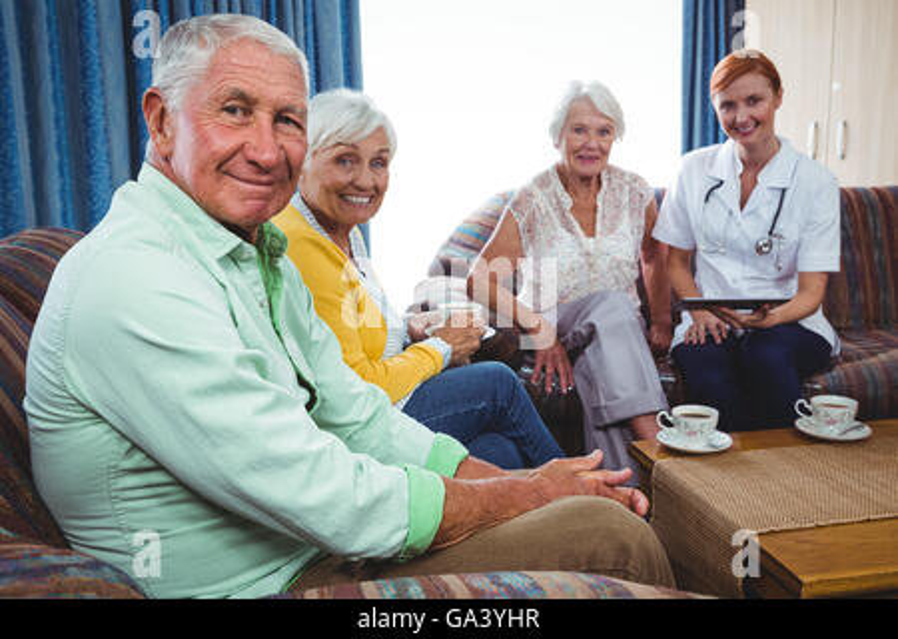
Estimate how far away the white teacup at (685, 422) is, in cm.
134.7
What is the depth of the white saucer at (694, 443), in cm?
132.0
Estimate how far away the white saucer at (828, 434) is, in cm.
136.7
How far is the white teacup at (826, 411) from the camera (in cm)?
137.9
